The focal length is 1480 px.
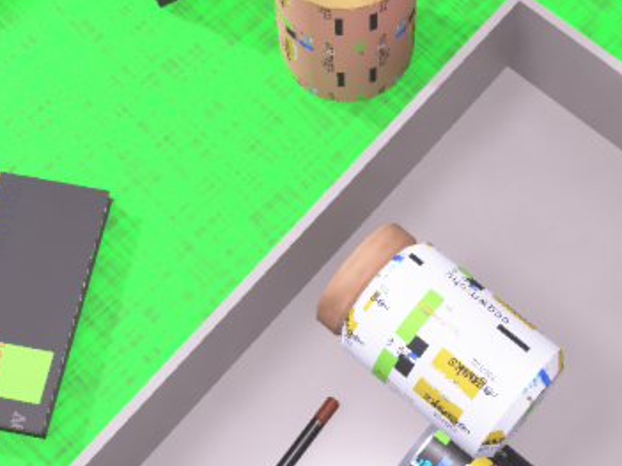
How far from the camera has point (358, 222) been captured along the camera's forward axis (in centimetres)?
76.7

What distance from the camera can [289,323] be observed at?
0.757 metres

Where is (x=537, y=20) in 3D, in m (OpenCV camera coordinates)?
(0.115, -0.108, 0.740)

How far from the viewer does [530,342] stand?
2.115ft

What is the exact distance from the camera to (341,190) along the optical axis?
0.704 meters

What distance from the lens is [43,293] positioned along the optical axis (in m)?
0.759

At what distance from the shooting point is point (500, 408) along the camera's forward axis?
2.074 ft

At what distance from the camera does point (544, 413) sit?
734 millimetres

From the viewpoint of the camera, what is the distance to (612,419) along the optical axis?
732 mm

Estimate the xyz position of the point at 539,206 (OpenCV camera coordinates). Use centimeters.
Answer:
(12.1, -1.4, 77.4)

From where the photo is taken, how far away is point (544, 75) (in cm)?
78.1

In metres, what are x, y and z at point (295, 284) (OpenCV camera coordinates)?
(-0.008, 0.026, 0.745)
